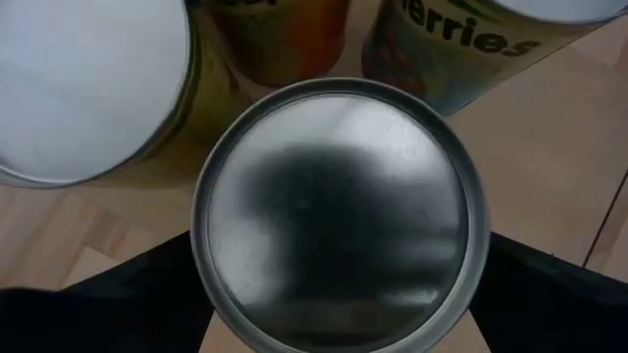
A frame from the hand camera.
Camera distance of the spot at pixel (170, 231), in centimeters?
17.1 centimeters.
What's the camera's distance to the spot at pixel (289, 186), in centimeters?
7.6 centimeters.
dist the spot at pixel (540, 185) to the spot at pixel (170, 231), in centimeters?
20.7 centimeters.
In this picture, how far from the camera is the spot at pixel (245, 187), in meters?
0.076 meters.
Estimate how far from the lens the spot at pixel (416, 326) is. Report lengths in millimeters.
69 millimeters.
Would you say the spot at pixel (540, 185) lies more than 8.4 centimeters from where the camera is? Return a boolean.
True
